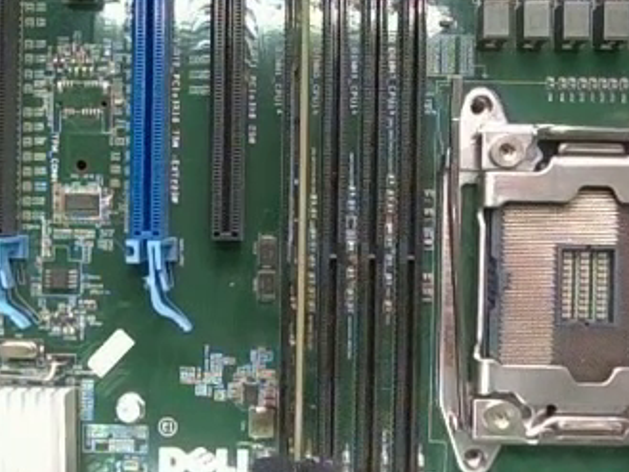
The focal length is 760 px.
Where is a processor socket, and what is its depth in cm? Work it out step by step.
Position in the image: (582, 281)
Endpoints: (585, 442), (590, 129)
Size in the image = √((590 − 585)² + (442 − 129)²) = 313 px
Actual size ≈ 8.2 cm
Distance = focal length × actual size ÷ size in the image = 760 × 8.2 ÷ 313 = 19.9 cm
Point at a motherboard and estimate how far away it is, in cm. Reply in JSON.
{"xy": [85, 128], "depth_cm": 20.3}
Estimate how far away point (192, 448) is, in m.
0.20
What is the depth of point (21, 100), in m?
0.20
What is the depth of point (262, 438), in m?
0.20
